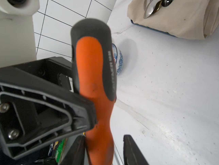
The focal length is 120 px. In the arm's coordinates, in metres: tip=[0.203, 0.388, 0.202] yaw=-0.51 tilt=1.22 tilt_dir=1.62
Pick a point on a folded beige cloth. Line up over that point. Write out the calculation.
Folded beige cloth: pixel (189, 8)
Going straight down, the gripper lands at: (105, 141)
Error right in the image ≈ 0.060 m
Error up in the image ≈ 0.210 m
Image right, in the arm's axes = (cos(yaw), sin(yaw)) = (cos(-0.51), sin(-0.51)) = (0.873, -0.488)
Image up, in the arm's axes = (-sin(yaw), cos(yaw)) = (0.488, 0.873)
Move = error right × image right + error up × image up = 0.060 × (0.873, -0.488) + 0.210 × (0.488, 0.873) = (0.155, 0.154) m
Goal = tip + move = (0.203, 0.388) + (0.155, 0.154) = (0.358, 0.542) m
Length of the move = √(0.155² + 0.154²) = 0.218 m
Already lined up (within 0.02 m)? 0.218 ≥ 0.02, so no
